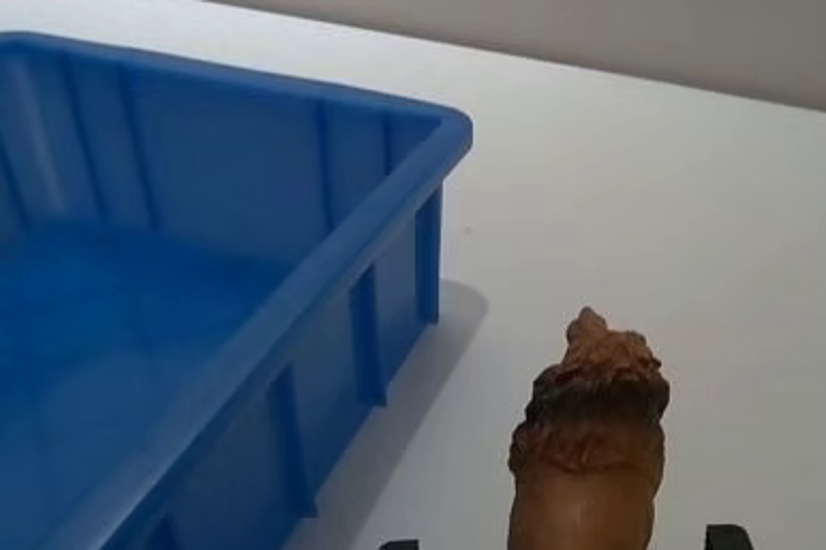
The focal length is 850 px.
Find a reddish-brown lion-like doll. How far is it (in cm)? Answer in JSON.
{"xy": [587, 474], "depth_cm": 17.3}
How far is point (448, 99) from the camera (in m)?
0.466
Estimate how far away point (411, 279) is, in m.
0.270
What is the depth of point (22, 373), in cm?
25.7
